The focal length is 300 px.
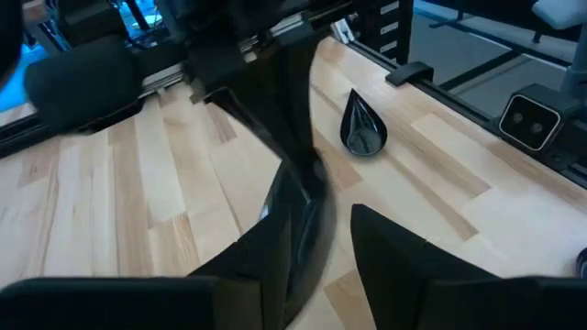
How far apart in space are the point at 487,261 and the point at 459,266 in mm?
203

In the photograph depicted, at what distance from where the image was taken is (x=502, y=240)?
0.763 feet

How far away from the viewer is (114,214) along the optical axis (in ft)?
1.112

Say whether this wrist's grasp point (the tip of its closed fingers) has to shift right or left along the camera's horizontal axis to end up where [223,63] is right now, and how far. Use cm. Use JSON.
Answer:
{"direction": "left", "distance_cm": 4.3}

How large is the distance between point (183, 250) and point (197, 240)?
0.016 meters

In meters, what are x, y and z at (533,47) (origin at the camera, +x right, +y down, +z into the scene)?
(1.354, -0.688, 1.672)

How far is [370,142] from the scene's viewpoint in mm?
322

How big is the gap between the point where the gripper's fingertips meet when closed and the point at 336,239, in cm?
16.1

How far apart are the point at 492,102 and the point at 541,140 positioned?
1490mm

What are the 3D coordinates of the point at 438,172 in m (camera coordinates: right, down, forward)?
(0.139, 0.005, 0.287)

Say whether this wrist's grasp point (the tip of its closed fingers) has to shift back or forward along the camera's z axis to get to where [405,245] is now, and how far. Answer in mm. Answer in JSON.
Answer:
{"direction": "back", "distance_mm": 37}

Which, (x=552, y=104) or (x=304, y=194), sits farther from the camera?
(x=552, y=104)

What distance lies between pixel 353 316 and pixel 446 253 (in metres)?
0.174

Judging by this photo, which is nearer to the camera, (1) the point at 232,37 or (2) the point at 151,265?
(1) the point at 232,37

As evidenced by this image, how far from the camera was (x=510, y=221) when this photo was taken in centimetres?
24.1

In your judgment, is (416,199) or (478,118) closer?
(416,199)

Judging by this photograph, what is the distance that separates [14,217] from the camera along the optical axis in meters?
0.371

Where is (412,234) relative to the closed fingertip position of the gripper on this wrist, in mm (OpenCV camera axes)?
(21, -1, -30)

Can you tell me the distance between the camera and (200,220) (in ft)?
1.010

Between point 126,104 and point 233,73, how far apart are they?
0.153 feet

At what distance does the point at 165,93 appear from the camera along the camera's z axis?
51.0 cm

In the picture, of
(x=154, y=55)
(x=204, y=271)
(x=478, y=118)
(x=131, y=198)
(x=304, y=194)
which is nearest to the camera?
(x=204, y=271)

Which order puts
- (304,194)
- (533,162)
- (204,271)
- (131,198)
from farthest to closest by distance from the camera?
(131,198) → (533,162) → (304,194) → (204,271)

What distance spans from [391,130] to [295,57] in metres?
0.221

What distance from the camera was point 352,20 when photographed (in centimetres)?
58.8

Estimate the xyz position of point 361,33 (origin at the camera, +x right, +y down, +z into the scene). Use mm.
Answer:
(138, -279, 614)

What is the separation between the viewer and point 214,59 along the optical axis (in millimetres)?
133
